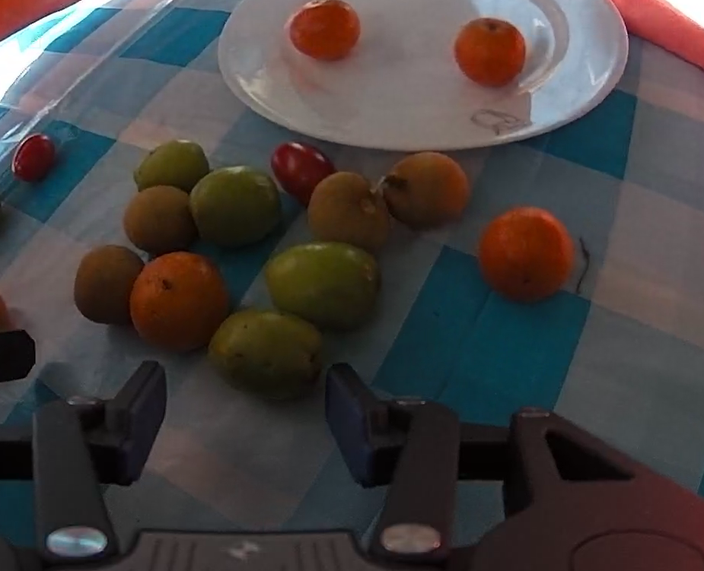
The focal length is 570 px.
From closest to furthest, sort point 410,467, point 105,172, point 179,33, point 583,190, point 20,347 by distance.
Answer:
point 410,467, point 20,347, point 583,190, point 105,172, point 179,33

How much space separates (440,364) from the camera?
0.578 ft

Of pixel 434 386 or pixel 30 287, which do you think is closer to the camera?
pixel 434 386

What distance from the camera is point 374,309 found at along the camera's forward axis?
18.8 centimetres

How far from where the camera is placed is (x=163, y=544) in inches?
2.17

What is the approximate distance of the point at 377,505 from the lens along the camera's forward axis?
0.156 m

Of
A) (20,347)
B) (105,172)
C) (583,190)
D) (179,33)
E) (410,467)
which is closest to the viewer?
(410,467)

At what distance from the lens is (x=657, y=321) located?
173 millimetres

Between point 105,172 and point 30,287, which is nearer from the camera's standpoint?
point 30,287

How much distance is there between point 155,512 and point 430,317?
0.353 feet

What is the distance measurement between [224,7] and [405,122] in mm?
170

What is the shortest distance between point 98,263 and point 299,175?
0.080m

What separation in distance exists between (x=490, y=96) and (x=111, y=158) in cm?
17.7

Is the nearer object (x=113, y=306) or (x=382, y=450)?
(x=382, y=450)

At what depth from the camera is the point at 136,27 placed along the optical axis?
31.3 centimetres

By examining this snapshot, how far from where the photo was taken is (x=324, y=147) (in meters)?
0.228

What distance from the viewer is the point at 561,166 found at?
0.692ft

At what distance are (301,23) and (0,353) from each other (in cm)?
19.4

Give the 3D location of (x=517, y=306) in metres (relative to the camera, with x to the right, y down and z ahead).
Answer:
(0.055, 0.008, 0.183)

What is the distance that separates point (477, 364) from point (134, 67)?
0.248m

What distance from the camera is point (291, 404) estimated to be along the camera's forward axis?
175mm

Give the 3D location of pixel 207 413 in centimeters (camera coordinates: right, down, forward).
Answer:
(-4.6, 4.2, 17.7)

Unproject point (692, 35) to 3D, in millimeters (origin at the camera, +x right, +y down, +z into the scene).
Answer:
(176, -116, 224)
